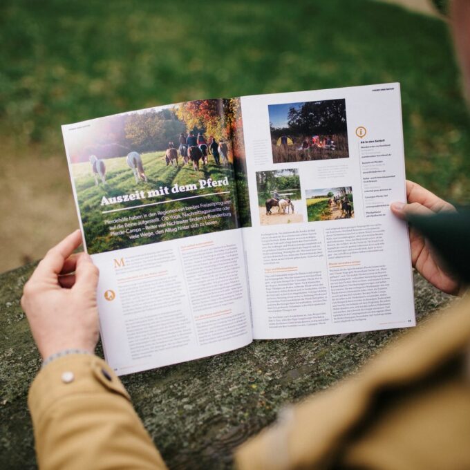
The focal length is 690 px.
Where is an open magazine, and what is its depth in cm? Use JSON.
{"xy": [245, 221], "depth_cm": 86.0}
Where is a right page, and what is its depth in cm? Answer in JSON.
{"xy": [325, 211], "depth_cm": 85.9}
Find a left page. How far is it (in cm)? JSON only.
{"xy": [162, 232], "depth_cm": 83.2}
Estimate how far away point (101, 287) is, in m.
0.819
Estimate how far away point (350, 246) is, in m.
0.856
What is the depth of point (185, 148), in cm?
83.4
